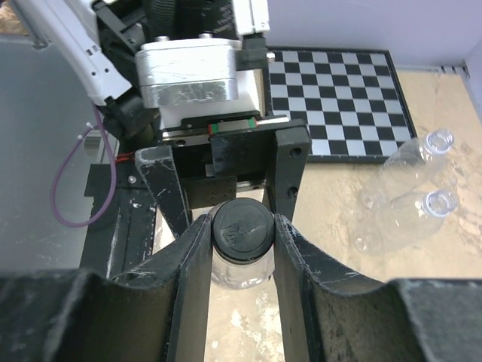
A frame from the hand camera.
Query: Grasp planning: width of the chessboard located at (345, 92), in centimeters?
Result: ~31.1 cm.
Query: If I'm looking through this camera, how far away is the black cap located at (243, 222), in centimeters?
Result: ~13.4 cm.
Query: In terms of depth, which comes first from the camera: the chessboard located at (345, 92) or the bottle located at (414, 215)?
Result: The bottle.
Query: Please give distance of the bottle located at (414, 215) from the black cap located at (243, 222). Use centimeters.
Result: ~31.7 cm.
